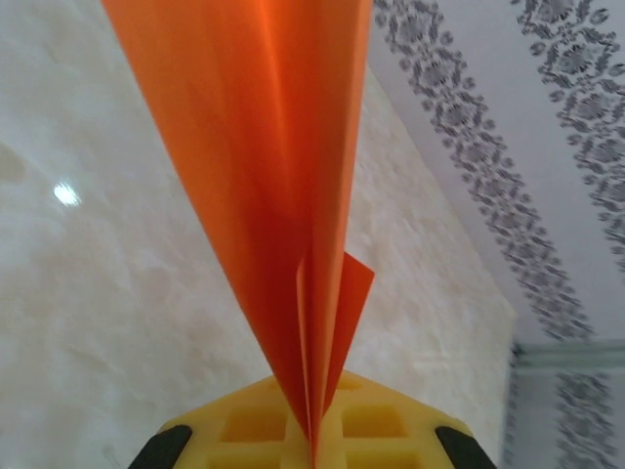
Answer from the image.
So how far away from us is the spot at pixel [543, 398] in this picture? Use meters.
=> 0.649 m
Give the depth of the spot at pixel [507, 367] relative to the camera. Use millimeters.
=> 622 mm
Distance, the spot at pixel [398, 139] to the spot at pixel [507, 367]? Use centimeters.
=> 41.4 cm
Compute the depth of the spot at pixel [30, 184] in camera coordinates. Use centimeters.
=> 19.7 cm
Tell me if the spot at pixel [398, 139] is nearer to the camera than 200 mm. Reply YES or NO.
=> NO
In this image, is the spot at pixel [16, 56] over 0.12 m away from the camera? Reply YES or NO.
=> YES
